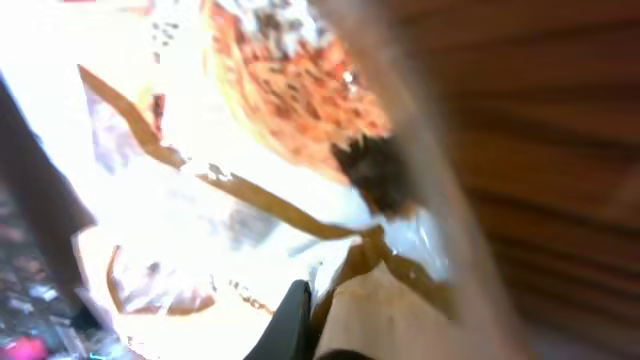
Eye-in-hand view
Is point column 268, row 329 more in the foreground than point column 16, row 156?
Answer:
yes
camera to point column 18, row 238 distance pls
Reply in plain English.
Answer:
Approximately 312 millimetres.
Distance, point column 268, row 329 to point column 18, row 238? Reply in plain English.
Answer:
~375 millimetres
